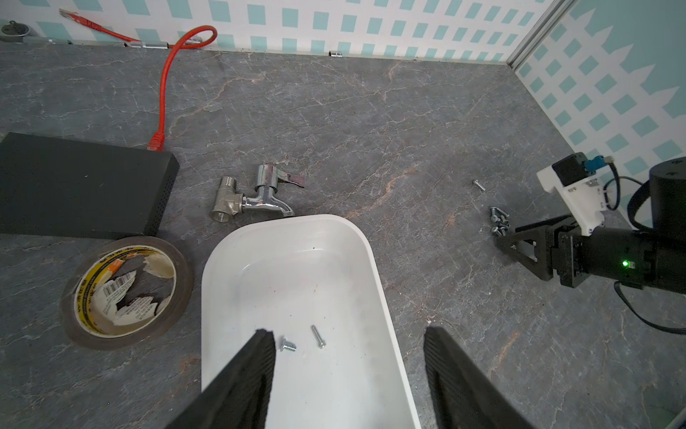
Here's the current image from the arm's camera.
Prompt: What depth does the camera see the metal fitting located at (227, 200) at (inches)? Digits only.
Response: 11

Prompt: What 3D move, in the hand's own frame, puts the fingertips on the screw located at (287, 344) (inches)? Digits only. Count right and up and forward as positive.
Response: -2, -6, 4

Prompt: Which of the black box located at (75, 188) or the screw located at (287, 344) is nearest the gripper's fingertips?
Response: screw

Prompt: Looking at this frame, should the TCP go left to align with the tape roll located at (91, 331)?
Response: Yes.

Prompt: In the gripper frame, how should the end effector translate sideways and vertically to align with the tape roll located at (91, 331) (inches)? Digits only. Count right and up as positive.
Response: -9, -4

